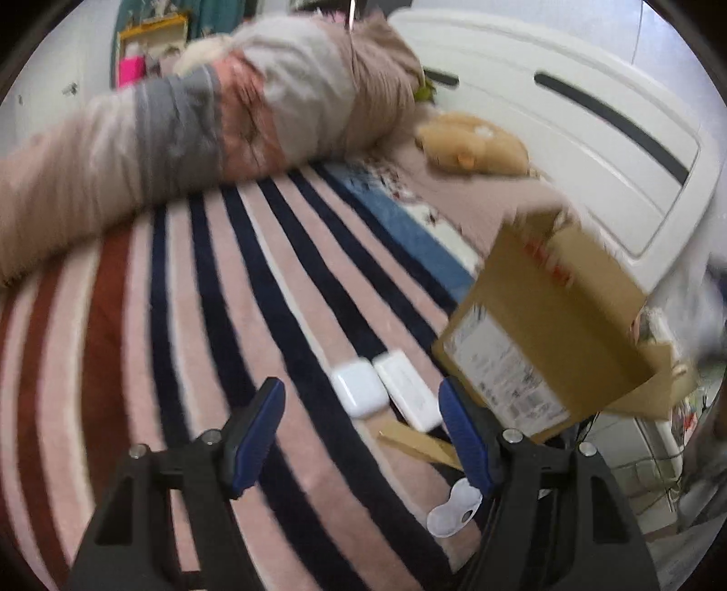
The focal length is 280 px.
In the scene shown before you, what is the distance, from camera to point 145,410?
0.19 m

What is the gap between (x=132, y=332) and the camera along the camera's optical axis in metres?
0.24

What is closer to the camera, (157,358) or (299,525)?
(299,525)

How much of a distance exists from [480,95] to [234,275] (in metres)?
0.95

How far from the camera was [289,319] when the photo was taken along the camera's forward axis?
11.71 inches

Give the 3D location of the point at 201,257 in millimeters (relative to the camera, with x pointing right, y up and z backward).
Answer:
(-224, 69, -334)

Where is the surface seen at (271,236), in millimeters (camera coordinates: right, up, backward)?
(-135, 106, -387)

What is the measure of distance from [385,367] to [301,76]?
1.527 feet

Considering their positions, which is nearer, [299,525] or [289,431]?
[299,525]

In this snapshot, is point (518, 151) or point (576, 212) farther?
point (518, 151)

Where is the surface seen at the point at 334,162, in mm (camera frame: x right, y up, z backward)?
(-68, 342, -593)

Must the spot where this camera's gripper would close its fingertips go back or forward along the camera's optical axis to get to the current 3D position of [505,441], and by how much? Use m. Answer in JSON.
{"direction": "back", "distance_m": 0.060}

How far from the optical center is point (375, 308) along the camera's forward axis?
0.33m

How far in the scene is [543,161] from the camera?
603 millimetres

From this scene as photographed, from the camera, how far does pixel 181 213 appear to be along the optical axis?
1.278ft

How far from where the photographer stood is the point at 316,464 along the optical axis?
20.6cm

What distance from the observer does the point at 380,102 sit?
46.0cm

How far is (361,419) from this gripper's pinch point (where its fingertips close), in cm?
12.9

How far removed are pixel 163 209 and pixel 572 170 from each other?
97.8 cm

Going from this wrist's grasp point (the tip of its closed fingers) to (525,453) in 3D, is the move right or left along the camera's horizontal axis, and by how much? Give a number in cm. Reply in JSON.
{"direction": "right", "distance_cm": 4.8}

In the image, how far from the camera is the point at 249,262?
0.34m

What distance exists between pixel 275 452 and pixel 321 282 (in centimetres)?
20.6

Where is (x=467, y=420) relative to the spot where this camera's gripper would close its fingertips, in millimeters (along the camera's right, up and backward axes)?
(35, -3, 47)

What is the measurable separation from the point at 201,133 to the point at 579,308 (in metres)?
0.53

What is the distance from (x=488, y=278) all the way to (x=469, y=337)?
66 millimetres

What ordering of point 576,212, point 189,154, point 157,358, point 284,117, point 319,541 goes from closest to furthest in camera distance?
1. point 319,541
2. point 157,358
3. point 189,154
4. point 284,117
5. point 576,212

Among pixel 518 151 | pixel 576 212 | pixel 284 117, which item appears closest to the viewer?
pixel 284 117
